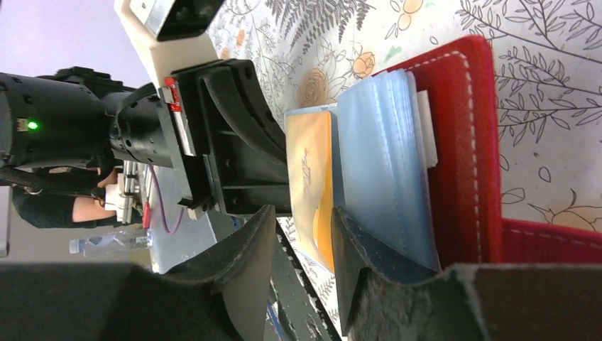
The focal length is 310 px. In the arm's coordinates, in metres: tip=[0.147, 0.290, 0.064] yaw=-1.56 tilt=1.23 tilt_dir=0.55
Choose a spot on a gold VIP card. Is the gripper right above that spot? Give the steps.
Gold VIP card: at (308, 126)
Going straight down, the gripper lands at: (324, 210)
Offset right in the picture ≈ -0.005 m
Offset up in the picture ≈ 0.044 m
Picture right, in the arm's axes = (cos(yaw), sin(yaw)) = (cos(-1.56), sin(-1.56)) = (0.011, -1.000)
Picture up, in the arm's axes = (-sin(yaw), cos(yaw)) = (1.000, 0.011)
Move = offset right × picture right + offset up × picture up = -0.005 × (0.011, -1.000) + 0.044 × (1.000, 0.011) = (0.044, 0.005) m
Goal = tip + move = (0.147, 0.290) + (0.044, 0.005) = (0.191, 0.295) m
Distance to move = √(0.044² + 0.005²) = 0.044 m
Lined up (within 0.02 m)? 0.044 ≥ 0.02, so no
